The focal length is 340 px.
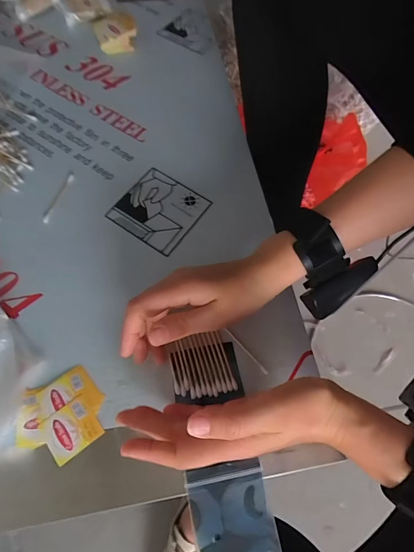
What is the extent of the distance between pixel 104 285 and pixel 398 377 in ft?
2.274

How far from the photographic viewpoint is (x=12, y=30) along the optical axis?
54.9 centimetres

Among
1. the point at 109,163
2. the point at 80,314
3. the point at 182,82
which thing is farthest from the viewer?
the point at 182,82

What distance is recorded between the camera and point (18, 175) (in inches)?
16.19

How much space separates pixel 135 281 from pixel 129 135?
0.212 meters

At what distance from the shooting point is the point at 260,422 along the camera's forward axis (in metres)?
0.210

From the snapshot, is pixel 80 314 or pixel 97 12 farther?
pixel 97 12

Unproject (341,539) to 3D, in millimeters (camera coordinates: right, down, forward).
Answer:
(246, 483, 623)

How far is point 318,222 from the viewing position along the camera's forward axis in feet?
0.892

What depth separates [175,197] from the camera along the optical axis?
15.79 inches

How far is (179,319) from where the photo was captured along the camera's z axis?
0.261m

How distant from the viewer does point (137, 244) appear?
0.372 m

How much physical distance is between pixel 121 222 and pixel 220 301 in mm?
179

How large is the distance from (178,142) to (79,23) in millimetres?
292

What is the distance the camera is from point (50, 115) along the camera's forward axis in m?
0.463

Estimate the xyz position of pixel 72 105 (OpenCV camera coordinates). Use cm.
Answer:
(-18.6, -23.6, 47.0)

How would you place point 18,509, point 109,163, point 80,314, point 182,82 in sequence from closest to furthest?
point 18,509 → point 80,314 → point 109,163 → point 182,82

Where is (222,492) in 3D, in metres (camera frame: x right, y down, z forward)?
(0.012, 0.172, 0.271)

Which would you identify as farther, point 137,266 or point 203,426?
point 137,266

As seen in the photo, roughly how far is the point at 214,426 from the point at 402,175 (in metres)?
0.231

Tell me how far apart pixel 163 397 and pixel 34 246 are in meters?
0.216

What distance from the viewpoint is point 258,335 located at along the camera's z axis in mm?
330

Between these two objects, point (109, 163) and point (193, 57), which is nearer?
point (109, 163)
